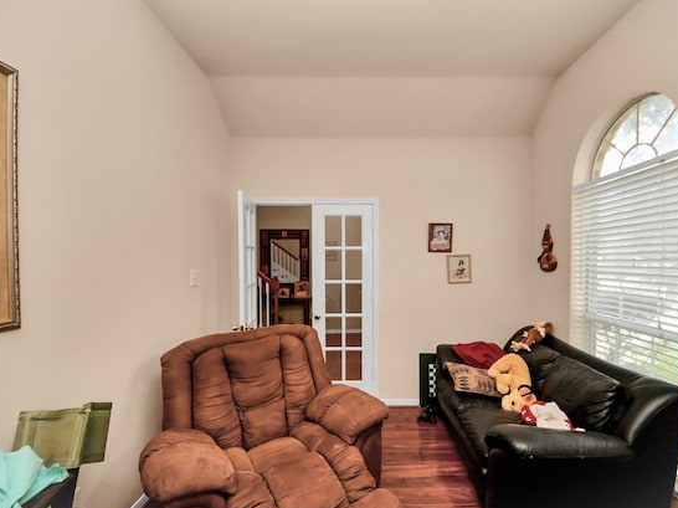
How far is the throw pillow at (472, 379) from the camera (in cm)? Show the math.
Endpoints: (444, 363), (500, 396)
Real size ≈ 45.9 cm
Size in the image = √((500 - 444)² + (396 - 363)²) = 65 px
Focal length ≈ 340 px
Depth = focal length × real size / size in the image = 340 × 45.9 / 65 = 240.1 cm
